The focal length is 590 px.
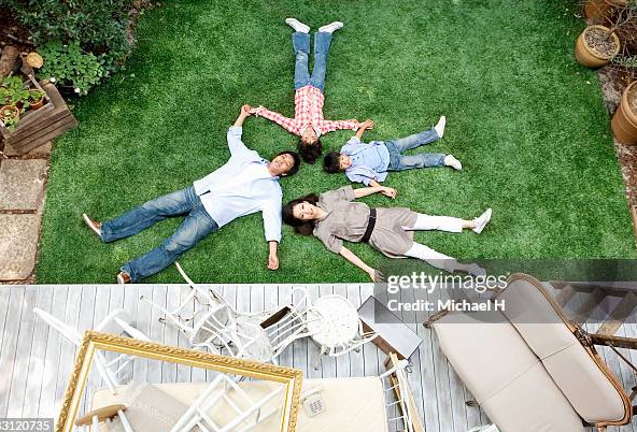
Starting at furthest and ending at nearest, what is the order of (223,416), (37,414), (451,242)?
1. (451,242)
2. (37,414)
3. (223,416)

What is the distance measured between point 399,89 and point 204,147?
1787 millimetres

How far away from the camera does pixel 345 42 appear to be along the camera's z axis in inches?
213

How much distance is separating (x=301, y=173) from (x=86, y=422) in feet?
8.95

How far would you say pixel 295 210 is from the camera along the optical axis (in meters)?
4.50

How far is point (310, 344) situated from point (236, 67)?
2563 millimetres

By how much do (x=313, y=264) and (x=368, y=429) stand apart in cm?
144

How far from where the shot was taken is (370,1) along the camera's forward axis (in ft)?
18.3

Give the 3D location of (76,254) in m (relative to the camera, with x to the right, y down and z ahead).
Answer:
(-1.84, 0.29, 4.52)

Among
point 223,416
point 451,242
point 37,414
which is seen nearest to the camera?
point 223,416

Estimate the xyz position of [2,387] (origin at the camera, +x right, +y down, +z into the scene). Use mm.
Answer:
(-2109, 1146, 3957)

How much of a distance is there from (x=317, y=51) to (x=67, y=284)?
2811mm

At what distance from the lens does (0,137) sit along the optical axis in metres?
4.78

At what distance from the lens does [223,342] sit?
3.41m

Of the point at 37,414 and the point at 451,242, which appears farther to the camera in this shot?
the point at 451,242

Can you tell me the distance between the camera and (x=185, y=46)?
5.29m

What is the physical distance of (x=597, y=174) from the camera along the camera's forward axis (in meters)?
5.10

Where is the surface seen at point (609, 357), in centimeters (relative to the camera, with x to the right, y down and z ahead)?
(211, 103, 432)

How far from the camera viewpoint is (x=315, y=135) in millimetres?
4810

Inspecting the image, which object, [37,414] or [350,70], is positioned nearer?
[37,414]

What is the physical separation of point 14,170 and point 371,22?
3.33 m

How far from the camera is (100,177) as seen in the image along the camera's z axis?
478cm
